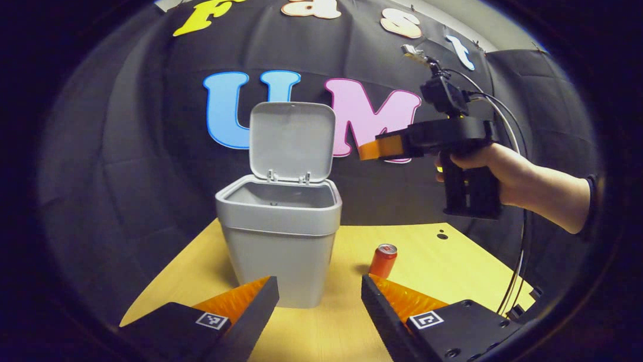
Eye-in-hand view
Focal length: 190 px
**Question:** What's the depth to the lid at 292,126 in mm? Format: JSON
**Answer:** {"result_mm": 385}

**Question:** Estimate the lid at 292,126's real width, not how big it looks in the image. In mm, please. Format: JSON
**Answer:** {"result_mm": 188}

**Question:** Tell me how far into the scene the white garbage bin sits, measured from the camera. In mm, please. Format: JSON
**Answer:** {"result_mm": 414}

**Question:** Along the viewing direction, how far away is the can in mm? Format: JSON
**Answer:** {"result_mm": 435}

